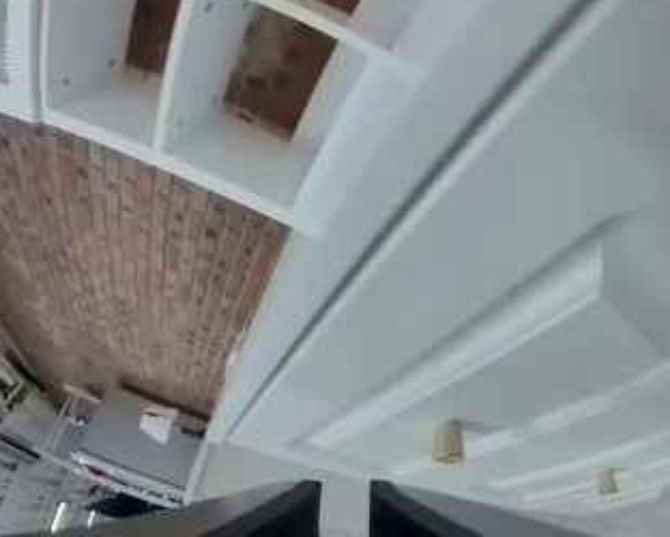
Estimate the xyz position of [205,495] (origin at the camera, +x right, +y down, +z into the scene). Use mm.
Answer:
(-349, 581, 692)

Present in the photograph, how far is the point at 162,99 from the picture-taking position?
420 millimetres

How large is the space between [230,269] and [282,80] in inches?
24.32

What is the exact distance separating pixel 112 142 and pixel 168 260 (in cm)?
67.5

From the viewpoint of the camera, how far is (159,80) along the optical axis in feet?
2.075

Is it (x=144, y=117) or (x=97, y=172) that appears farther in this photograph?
(x=97, y=172)

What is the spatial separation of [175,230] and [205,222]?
0.407 feet

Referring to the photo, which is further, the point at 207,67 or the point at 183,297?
the point at 183,297

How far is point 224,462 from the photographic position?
0.764 meters

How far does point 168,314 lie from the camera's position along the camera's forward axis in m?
1.300

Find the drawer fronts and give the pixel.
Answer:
(563,297)

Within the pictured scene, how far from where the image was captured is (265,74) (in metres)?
0.653

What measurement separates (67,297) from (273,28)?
5.023 ft

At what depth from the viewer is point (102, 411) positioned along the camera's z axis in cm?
171.5

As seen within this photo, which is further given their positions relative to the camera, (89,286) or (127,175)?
(89,286)

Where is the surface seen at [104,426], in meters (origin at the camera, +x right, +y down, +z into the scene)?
(-1.484, 0.946, 1.659)

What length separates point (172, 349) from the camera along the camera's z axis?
1502mm

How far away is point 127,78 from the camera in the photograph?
58.9 cm
